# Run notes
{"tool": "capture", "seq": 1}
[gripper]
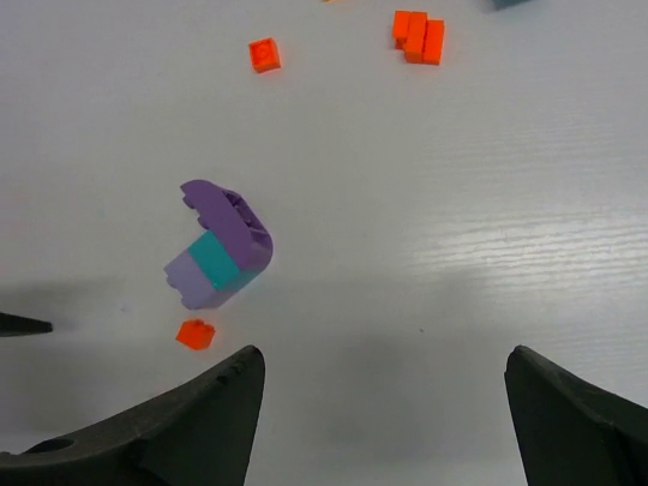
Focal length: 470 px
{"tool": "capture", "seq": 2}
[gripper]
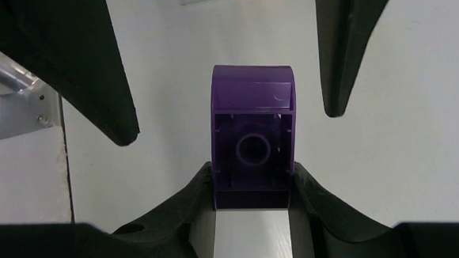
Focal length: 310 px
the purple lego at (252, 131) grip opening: 3.2 cm
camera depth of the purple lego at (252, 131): 12.4 cm
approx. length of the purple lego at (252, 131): 6.0 cm
